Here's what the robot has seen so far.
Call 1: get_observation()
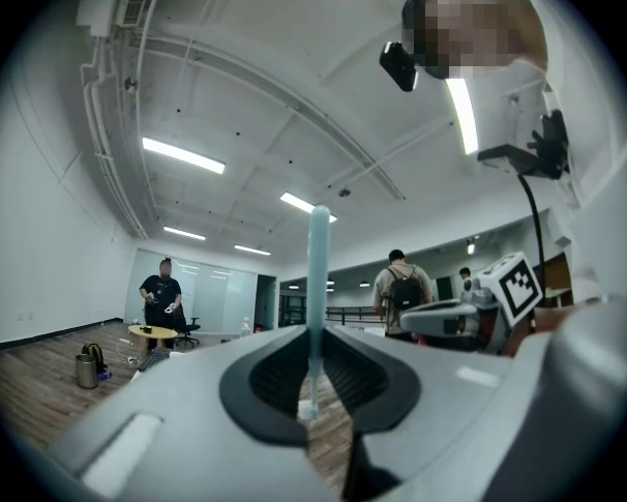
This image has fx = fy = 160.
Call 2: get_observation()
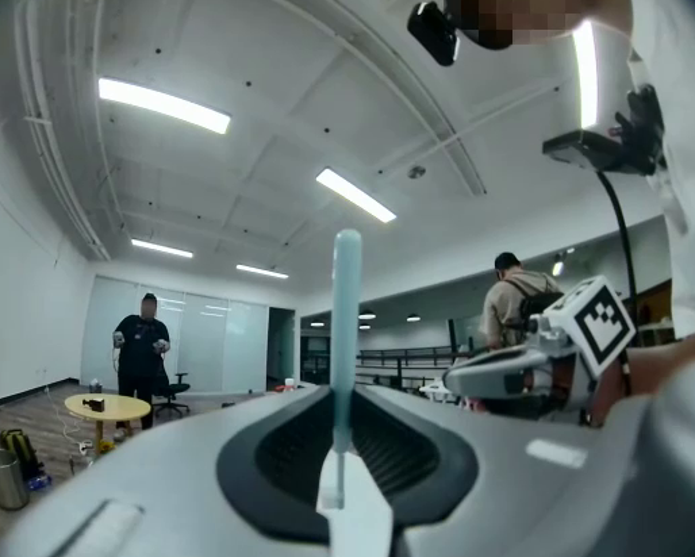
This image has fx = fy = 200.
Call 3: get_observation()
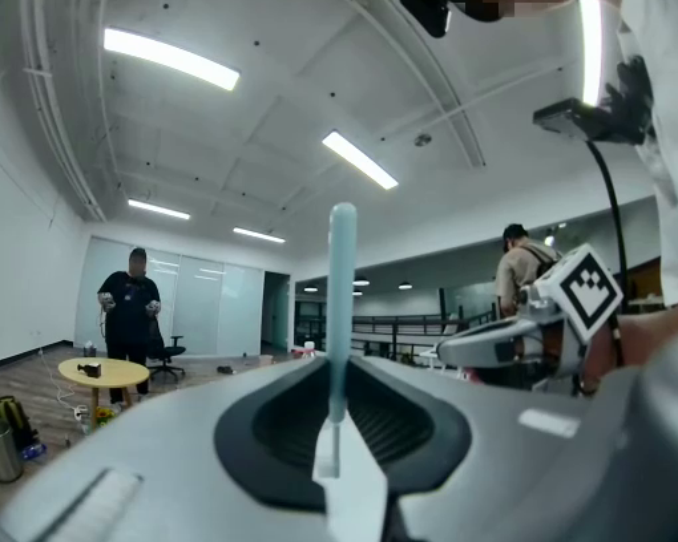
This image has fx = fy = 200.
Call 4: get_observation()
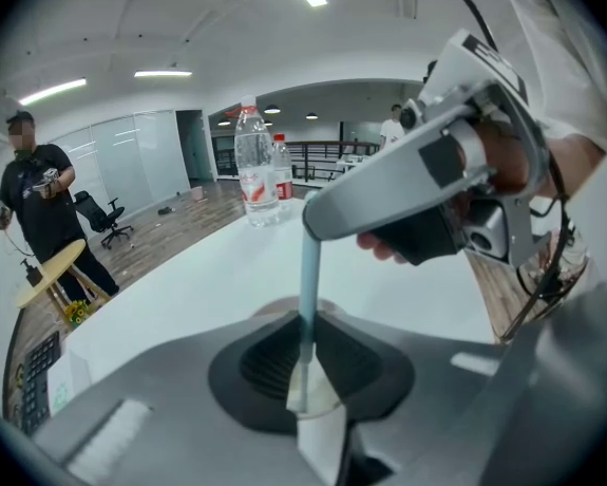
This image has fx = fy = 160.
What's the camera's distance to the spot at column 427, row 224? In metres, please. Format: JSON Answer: {"estimate_m": 0.10}
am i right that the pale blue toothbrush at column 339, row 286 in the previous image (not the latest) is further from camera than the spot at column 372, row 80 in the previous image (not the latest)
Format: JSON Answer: {"estimate": false}
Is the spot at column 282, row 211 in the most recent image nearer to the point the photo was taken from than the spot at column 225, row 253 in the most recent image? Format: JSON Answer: {"estimate": false}
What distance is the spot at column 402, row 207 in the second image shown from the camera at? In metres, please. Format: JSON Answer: {"estimate_m": 3.73}
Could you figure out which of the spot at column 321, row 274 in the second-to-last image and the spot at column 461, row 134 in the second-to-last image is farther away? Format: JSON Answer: {"estimate": "spot at column 321, row 274 in the second-to-last image"}
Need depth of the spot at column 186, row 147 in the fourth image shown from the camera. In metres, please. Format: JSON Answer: {"estimate_m": 4.21}
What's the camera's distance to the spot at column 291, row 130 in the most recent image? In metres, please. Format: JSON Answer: {"estimate_m": 5.27}
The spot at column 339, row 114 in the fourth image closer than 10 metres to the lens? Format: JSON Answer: {"estimate": true}
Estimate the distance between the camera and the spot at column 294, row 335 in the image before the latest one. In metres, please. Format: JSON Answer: {"estimate_m": 5.69}
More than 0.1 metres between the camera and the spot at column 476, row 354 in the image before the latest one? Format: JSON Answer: {"estimate": true}
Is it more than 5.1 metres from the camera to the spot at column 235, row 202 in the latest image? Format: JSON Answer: {"estimate": false}
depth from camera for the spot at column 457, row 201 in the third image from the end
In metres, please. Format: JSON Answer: {"estimate_m": 3.32}
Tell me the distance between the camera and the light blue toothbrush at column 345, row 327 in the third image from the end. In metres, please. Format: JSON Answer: {"estimate_m": 0.09}
